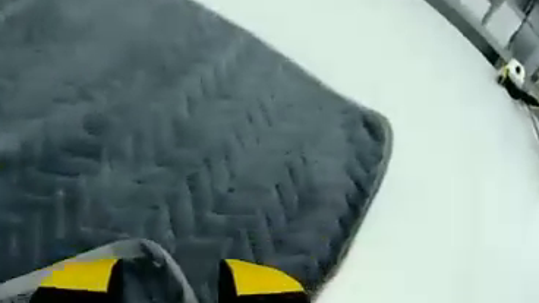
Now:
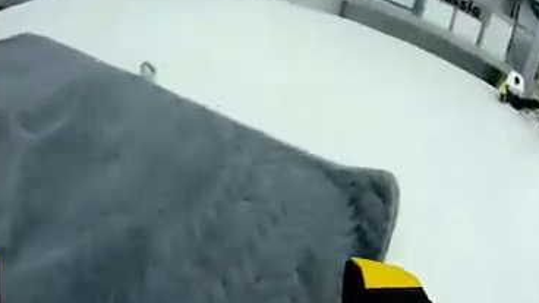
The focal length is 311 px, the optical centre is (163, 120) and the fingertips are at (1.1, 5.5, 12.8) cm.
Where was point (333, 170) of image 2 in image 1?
[325, 91]
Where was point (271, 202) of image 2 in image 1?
[254, 107]
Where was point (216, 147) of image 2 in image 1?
[196, 38]
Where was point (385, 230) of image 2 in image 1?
[375, 171]
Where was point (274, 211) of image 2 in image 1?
[256, 118]
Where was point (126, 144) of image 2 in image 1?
[97, 24]
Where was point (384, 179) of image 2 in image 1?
[377, 118]
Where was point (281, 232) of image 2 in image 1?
[263, 141]
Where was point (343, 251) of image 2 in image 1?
[329, 180]
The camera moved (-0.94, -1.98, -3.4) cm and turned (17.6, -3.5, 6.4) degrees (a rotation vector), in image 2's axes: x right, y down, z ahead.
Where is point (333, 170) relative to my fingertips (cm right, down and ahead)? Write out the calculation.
In image 1: (325, 91)
Lens distortion: too large to triangulate
Estimated depth ≈ 27.3 cm
Right of the camera ≈ 16.9 cm
Down from the camera ≈ 4.9 cm
From the fingertips = (right, down, depth) − fingertips = (16.9, 4.9, 27.3) − (1.1, 5.5, 12.8) = (15.8, -0.6, 14.5) cm
Between the fingers? no
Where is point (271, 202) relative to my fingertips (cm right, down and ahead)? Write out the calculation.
In image 1: (254, 107)
Lens distortion: too large to triangulate
Estimated depth ≈ 24.5 cm
Right of the camera ≈ 9.1 cm
Down from the camera ≈ 6.9 cm
From the fingertips = (right, down, depth) − fingertips = (9.1, 6.9, 24.5) − (1.1, 5.5, 12.8) = (8.0, 1.4, 11.7) cm
Between the fingers? no
